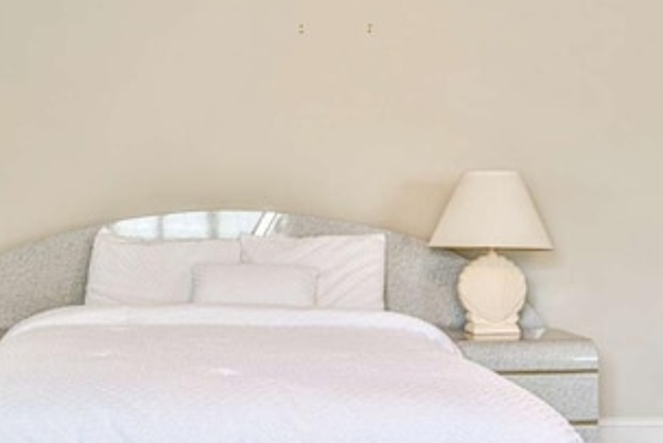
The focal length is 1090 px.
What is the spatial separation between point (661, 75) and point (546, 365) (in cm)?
152

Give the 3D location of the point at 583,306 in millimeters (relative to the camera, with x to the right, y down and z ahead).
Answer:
(1082, 372, 4903)

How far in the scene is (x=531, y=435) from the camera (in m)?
2.33

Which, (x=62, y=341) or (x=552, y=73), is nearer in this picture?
(x=62, y=341)

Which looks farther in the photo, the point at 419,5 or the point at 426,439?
the point at 419,5

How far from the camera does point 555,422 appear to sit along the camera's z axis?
240 cm

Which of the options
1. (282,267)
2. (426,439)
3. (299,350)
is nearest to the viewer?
(426,439)

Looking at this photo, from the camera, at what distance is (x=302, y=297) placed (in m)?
4.13

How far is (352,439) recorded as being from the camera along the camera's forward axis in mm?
2303

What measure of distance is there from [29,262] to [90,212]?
36cm

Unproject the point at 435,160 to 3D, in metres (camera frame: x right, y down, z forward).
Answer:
(0.44, -0.27, 4.86)

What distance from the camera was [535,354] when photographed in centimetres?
422

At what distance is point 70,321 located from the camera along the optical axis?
368cm

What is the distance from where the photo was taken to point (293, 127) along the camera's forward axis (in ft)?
15.7

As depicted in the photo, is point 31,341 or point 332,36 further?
point 332,36

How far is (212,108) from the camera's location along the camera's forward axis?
15.6 feet

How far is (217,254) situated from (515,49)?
1611mm

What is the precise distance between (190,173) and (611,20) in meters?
1.95

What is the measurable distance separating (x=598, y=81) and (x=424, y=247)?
1075mm

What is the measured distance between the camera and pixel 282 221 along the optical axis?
15.2 feet

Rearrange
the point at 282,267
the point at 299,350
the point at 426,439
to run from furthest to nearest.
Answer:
1. the point at 282,267
2. the point at 299,350
3. the point at 426,439

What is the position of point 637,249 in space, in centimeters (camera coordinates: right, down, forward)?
(132, 13, 493)

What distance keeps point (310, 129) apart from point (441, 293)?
2.96 ft
